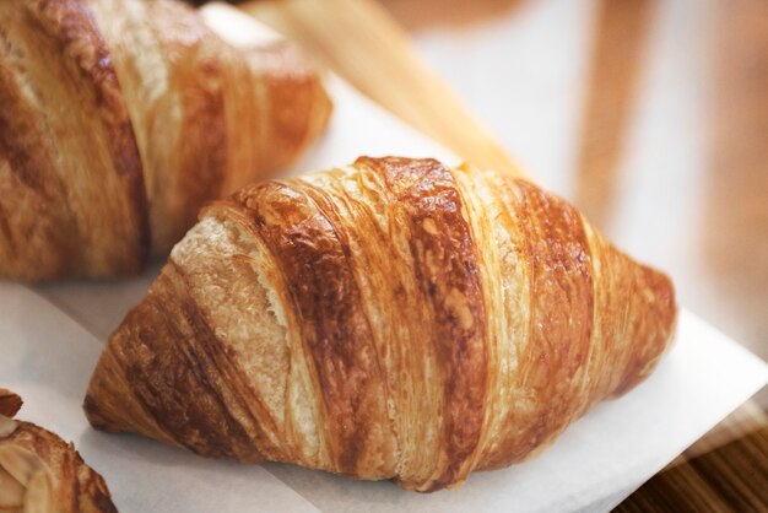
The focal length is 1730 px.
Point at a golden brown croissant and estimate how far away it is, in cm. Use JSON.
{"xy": [384, 324], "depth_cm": 41.3}
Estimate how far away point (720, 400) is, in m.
0.460
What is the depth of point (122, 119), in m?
0.467
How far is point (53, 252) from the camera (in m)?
0.481
